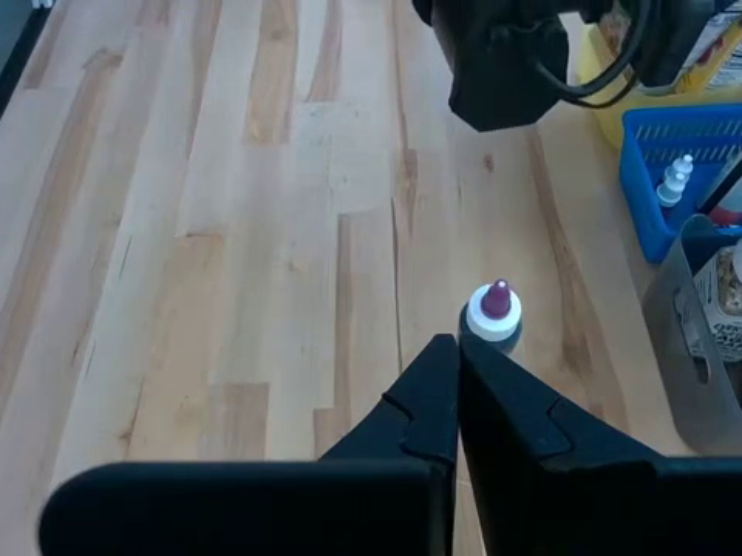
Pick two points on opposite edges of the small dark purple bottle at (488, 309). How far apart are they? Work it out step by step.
Physical size ~ 2.9 cm
Edge pixels: (469, 301), (521, 323)
Size in pixels = sqrt((521 - 469)**2 + (323 - 301)**2) = 56 px
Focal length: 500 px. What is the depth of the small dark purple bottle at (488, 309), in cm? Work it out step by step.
Distance = focal length * physical size / size in pixels = 500 * 2.9 / 56 = 25.9 cm
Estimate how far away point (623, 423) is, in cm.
32.2
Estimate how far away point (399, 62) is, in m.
0.49
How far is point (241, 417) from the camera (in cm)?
33.0
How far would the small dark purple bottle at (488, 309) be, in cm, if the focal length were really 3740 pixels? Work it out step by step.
Distance = focal length * physical size / size in pixels = 3740 * 2.9 / 56 = 193.7 cm
